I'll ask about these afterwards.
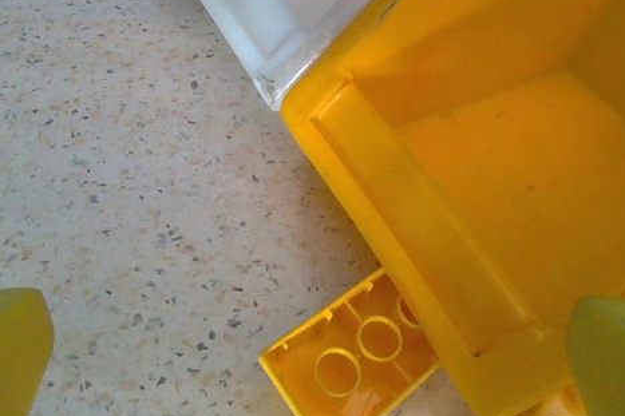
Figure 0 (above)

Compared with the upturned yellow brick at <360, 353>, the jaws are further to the left in the image.
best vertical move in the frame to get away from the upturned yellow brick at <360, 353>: up
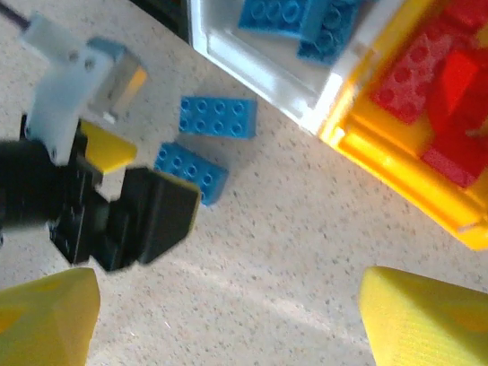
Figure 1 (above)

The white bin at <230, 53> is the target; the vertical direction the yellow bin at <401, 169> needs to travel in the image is up.
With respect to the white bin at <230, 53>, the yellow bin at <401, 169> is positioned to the right in the frame.
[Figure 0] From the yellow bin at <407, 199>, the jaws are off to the left as seen in the photo.
